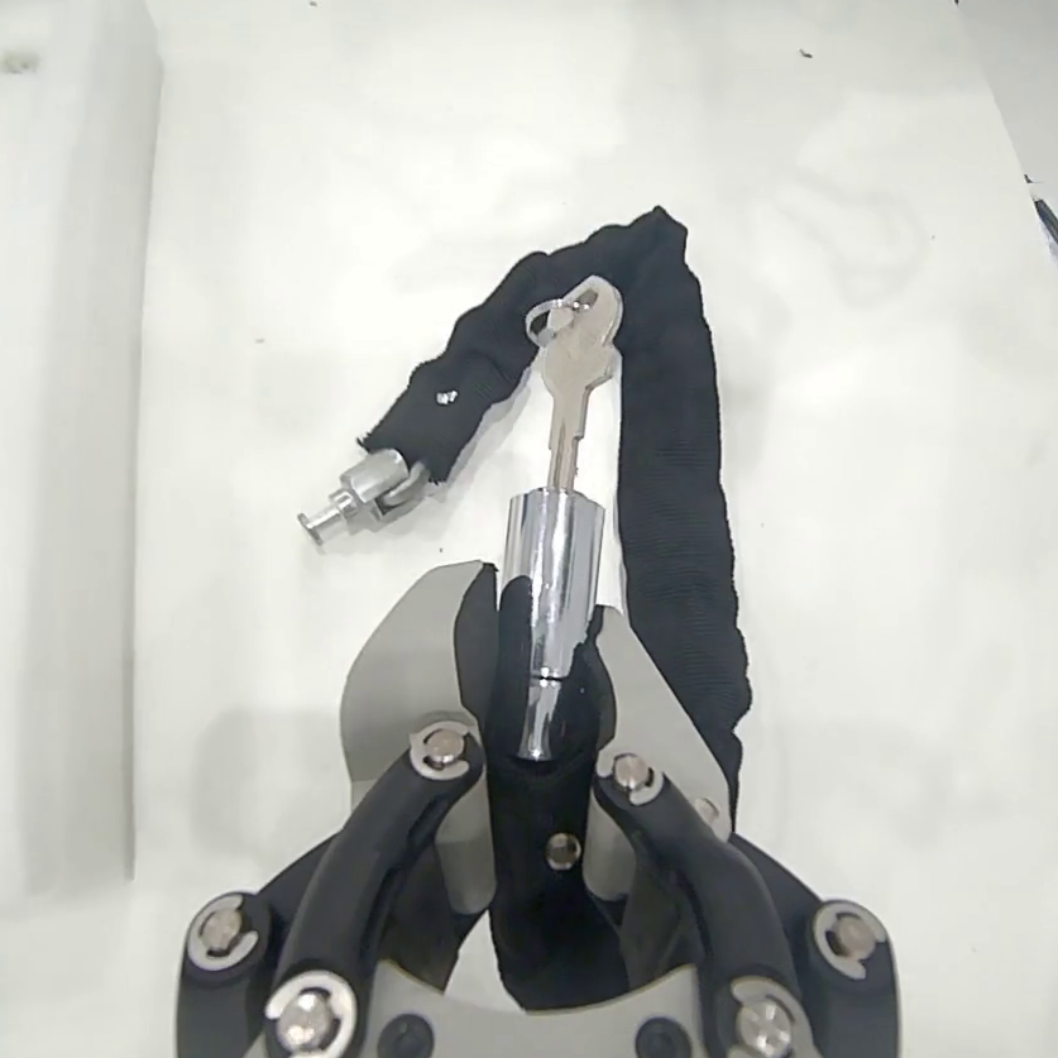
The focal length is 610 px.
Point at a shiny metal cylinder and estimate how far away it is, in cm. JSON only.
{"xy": [554, 527], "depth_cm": 11.9}
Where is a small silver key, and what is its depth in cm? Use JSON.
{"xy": [588, 365], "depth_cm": 13.2}
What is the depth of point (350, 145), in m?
0.219
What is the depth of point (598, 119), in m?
0.241
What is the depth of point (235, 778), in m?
0.160
